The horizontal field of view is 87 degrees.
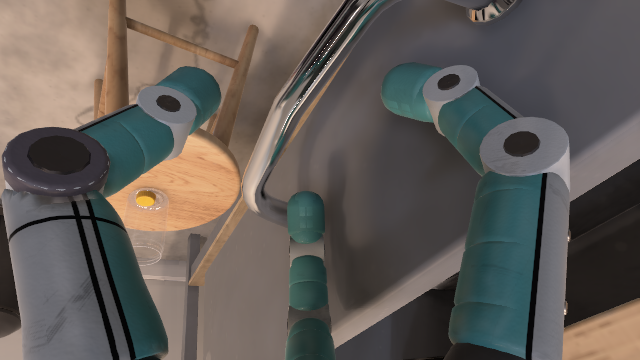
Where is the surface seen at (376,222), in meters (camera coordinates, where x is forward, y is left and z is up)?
(0.131, -0.022, -0.016)

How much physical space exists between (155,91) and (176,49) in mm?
916

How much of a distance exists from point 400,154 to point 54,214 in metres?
0.10

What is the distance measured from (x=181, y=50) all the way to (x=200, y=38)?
6.1 cm

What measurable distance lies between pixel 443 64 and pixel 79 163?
11.0 cm

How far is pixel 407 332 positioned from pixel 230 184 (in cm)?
40.2

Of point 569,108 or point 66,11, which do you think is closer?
point 569,108

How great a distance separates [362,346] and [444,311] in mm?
159

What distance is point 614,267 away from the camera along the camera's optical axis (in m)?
0.39

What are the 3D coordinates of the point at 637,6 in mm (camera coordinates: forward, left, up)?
(74, -69, 38)

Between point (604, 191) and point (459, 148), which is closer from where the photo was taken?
point (459, 148)

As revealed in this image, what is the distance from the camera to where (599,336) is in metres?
0.20

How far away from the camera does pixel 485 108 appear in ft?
0.24

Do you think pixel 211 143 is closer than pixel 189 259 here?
Yes

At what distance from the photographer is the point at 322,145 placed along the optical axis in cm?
18.0

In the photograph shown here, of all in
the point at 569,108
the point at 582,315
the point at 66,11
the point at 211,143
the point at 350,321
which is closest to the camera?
the point at 569,108

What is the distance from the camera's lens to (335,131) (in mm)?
171

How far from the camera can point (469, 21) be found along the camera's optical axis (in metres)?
0.11

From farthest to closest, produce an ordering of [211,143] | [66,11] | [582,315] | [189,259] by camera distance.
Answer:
[189,259] > [66,11] > [211,143] > [582,315]

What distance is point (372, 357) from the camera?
349 mm

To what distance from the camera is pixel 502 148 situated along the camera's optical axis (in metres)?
0.07

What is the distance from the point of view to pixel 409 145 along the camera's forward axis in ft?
0.41

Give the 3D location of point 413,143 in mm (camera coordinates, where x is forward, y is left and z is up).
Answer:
(123, -34, 13)
